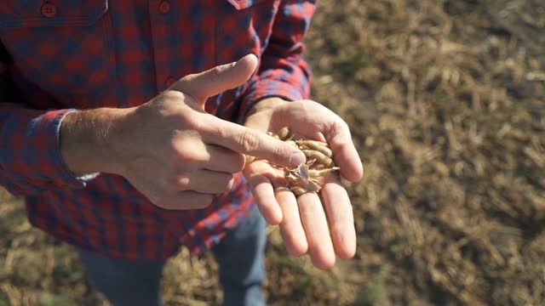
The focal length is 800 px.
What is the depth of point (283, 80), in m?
1.000
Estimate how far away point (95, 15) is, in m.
0.822
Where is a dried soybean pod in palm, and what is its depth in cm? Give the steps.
Position in the image: (318, 157)
Opposite edges: (302, 150), (334, 165)
Span in pixels = √((334 - 302)² + (165 - 150)²) = 35 px
Real span ≈ 4.0 cm
Depth = focal length × real span / span in pixels = 800 × 4.0 / 35 = 91.4 cm
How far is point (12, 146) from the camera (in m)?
0.840
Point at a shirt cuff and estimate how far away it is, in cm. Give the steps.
Position in the image: (268, 93)
Opposite edges: (243, 103), (296, 87)
Span in pixels = √((296 - 243)² + (103 - 87)²) = 55 px
Real span ≈ 6.9 cm
Depth = focal length × real span / span in pixels = 800 × 6.9 / 55 = 100.4 cm
